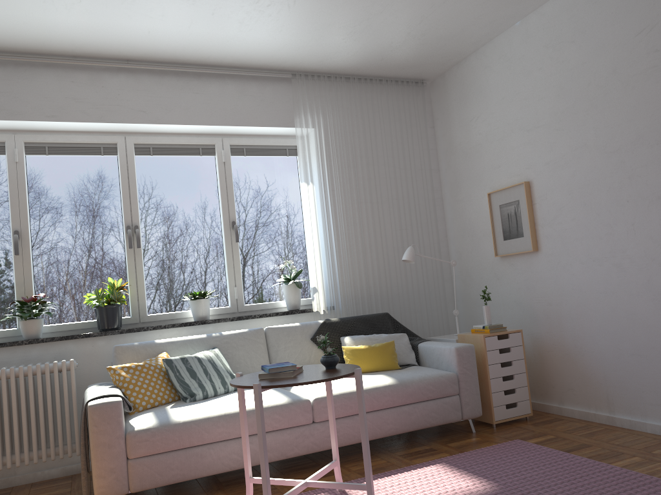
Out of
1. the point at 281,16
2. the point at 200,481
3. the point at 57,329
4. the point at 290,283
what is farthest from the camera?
the point at 290,283

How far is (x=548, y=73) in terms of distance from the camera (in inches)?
159

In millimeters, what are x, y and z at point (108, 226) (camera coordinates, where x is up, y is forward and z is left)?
(236, 4360, 1694)

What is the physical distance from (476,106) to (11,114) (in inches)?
138

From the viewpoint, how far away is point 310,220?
4.68m

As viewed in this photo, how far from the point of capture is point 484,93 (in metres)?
4.66

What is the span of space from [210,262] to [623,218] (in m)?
3.01

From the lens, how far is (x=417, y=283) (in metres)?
4.99

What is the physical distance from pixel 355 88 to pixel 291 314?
2025 millimetres

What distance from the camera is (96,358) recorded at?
4004 millimetres

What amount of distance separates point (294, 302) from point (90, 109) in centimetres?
211

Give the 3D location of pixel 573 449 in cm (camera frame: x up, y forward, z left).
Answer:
(-111, 330, -140)

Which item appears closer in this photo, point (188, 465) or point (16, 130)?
point (188, 465)

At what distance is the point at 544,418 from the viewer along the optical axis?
407 centimetres

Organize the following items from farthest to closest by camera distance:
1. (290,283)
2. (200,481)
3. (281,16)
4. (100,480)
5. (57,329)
(290,283), (57,329), (281,16), (200,481), (100,480)

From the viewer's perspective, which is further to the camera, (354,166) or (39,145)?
(354,166)

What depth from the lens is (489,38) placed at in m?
4.50

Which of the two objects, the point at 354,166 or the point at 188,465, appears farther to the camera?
the point at 354,166

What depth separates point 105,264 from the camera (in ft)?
14.2

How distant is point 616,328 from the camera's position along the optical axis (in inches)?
144

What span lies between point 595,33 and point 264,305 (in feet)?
10.1

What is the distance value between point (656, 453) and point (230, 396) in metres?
2.42

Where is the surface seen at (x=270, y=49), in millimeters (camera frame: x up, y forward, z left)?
(1564, 4308, 449)
